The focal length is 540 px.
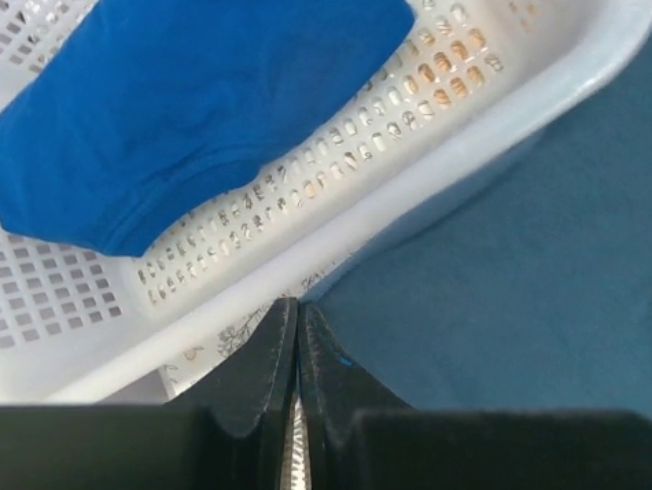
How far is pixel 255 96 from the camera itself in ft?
0.909

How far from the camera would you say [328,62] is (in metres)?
0.266

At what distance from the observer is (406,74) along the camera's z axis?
281 mm

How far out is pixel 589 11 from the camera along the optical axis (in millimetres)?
169

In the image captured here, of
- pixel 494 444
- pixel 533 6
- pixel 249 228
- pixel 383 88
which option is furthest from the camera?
pixel 249 228

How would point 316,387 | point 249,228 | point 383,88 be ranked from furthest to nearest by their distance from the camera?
point 249,228 > point 383,88 > point 316,387

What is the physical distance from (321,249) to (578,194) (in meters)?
0.135

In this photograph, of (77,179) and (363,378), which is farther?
(77,179)

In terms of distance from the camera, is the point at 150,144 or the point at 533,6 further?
the point at 150,144

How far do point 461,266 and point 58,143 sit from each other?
0.229m

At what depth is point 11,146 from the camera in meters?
0.301

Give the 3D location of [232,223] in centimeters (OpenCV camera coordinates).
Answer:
(-5.7, -1.3, 32.4)

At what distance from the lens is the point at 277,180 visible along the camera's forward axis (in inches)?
12.25

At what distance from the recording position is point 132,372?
0.760 feet

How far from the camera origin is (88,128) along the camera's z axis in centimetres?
28.9

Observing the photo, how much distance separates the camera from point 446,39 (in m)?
0.272

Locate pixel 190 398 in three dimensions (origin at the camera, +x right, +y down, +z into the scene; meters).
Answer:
(-0.021, 0.024, 0.082)

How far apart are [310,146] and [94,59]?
12.4 cm

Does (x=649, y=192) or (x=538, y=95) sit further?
(x=649, y=192)

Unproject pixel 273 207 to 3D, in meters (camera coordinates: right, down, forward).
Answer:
(-0.031, -0.022, 0.313)

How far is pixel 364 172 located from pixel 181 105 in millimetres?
104

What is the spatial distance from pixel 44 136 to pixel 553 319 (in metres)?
0.285
